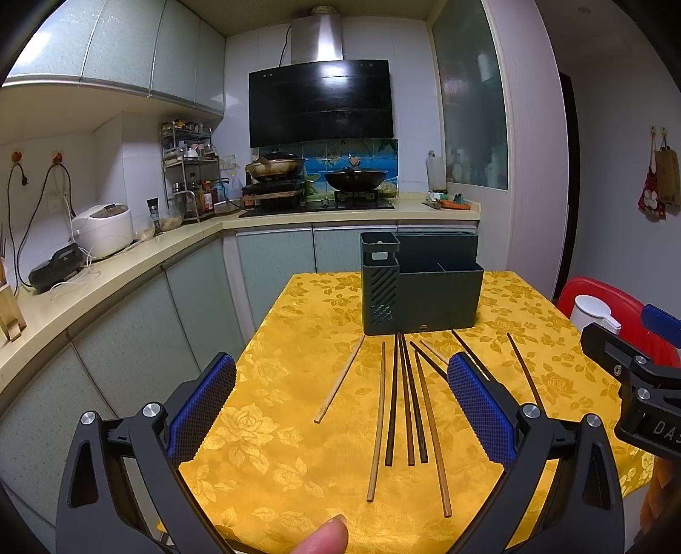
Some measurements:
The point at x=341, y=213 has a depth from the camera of 108 centimetres.
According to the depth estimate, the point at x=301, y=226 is 111 centimetres from the camera.
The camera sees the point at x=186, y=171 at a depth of 119 centimetres.
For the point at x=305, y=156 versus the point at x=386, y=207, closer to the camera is the point at x=386, y=207.
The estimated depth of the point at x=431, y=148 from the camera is 143 centimetres.
